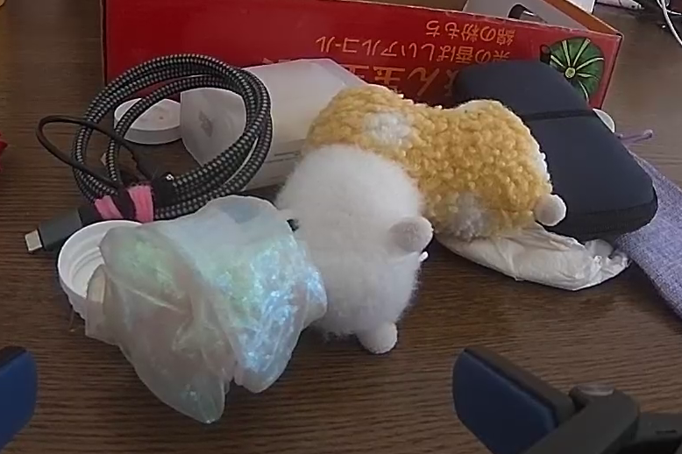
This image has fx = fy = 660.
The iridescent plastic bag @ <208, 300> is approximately 5.7 cm in width.
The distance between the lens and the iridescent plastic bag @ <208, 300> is 16.7 cm.
